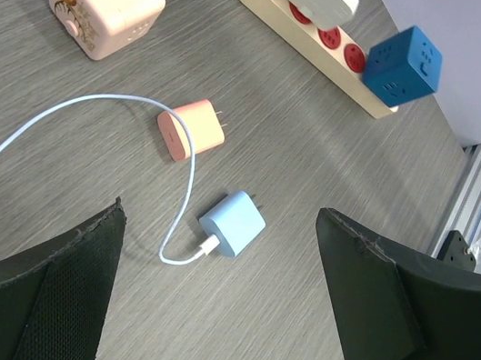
If you push the plug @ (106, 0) sideways from its right side, as seen from the camera, does it move toward the gripper or away from the gripper? Away from the gripper.
From the viewpoint of someone looking back toward the camera, is the plug on their left or right? Right.
